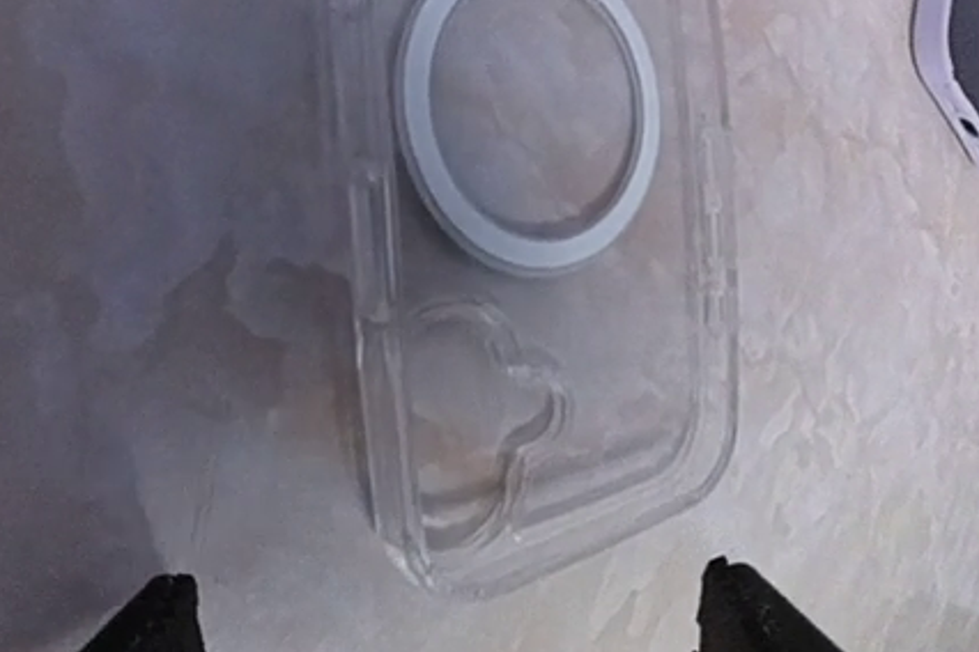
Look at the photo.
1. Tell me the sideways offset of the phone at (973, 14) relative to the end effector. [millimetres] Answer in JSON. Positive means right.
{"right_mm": 169}
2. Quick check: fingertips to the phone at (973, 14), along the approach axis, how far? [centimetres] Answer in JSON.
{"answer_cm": 15.8}
